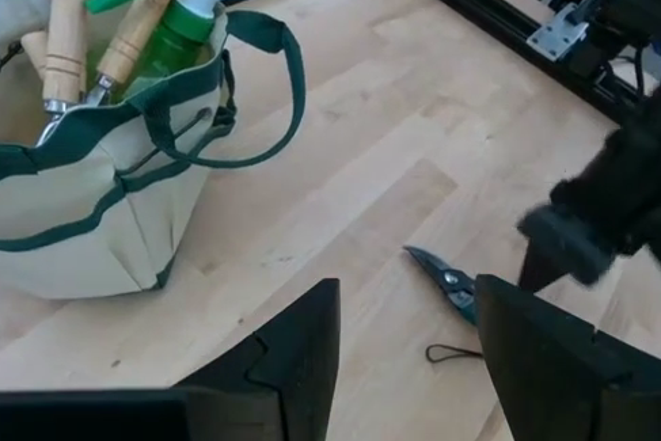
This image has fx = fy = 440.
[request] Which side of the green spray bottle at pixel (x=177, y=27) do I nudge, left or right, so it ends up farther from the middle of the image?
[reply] Right.
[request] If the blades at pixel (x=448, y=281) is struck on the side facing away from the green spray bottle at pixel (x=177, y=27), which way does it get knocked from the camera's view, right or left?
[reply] Left.
